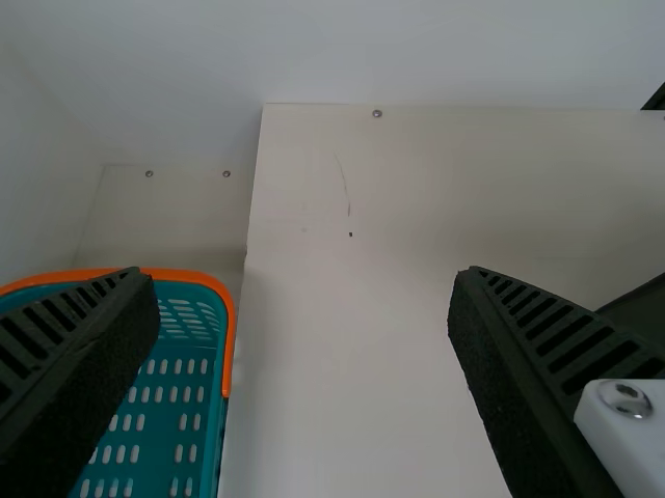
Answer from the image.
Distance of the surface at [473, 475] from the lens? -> 15.2 inches
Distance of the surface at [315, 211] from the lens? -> 20.6 inches
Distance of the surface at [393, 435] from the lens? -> 15.8 inches
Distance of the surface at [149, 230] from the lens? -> 26.2 inches
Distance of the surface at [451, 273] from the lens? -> 19.1 inches
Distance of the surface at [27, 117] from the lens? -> 22.0 inches
